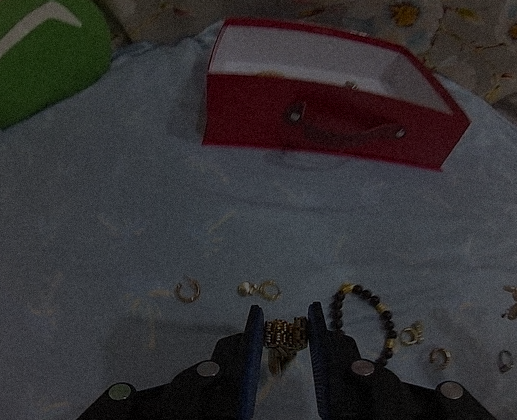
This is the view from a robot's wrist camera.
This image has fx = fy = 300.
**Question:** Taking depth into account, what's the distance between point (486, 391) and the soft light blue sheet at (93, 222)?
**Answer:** 37.4 centimetres

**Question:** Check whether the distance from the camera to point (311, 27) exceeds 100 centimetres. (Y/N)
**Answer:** N

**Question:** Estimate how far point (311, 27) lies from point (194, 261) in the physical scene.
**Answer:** 42.9 centimetres

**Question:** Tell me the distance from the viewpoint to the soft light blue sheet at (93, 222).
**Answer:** 23.9 centimetres

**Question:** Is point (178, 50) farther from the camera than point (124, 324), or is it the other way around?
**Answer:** Point (178, 50)

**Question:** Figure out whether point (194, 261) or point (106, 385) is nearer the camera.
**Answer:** Point (106, 385)

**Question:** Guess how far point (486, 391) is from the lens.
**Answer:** 15.3 centimetres

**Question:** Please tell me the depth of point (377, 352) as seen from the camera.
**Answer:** 18.2 centimetres

